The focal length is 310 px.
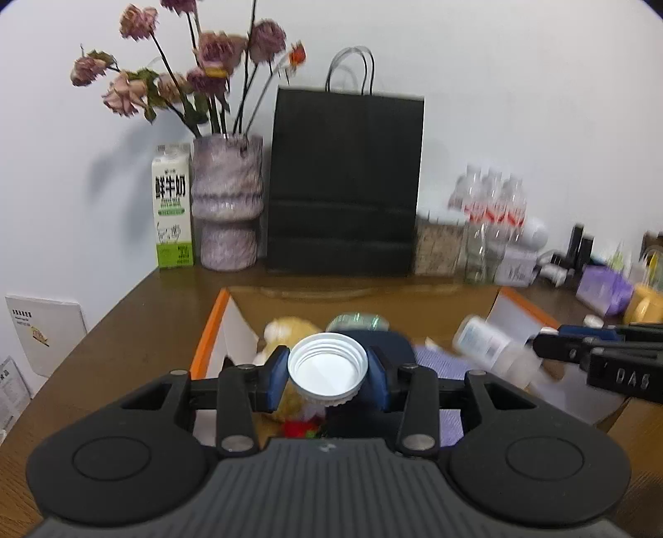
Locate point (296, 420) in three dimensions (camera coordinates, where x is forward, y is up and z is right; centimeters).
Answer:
(18.6, -9.4, -2.2)

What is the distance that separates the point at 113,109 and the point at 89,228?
41.1 centimetres

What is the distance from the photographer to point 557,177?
617 millimetres

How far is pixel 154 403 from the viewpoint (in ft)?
0.260

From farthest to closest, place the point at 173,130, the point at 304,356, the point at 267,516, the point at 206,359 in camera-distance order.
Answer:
the point at 173,130 > the point at 206,359 > the point at 304,356 > the point at 267,516

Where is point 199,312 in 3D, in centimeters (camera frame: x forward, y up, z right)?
(39.6, -4.9, -17.7)

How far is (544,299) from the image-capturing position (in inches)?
19.54

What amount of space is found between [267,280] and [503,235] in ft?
1.648

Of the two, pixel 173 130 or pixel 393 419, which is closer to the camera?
pixel 393 419

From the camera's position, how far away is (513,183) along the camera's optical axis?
59.9cm

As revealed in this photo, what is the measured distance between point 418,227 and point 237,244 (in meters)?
0.325

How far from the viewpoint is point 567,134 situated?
0.572m

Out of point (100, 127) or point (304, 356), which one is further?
point (100, 127)

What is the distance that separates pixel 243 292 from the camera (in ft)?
0.997

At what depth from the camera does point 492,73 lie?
518 mm

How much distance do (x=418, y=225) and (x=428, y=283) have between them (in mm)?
107

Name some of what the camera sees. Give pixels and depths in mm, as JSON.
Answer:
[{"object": "yellow plush toy", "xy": [286, 331], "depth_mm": 259}, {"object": "open orange cardboard box", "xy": [209, 331], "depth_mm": 222}, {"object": "white threaded bottle cap", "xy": [327, 369], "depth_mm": 135}]

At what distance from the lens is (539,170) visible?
610 millimetres
